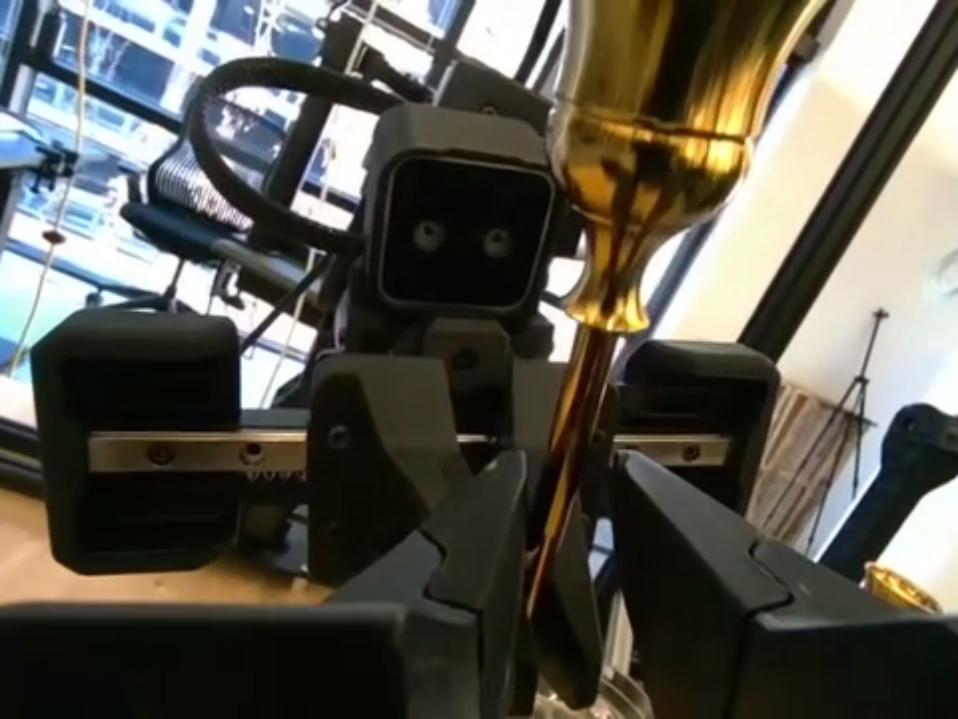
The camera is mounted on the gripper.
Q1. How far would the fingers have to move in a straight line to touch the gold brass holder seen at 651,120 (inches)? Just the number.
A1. 2.4

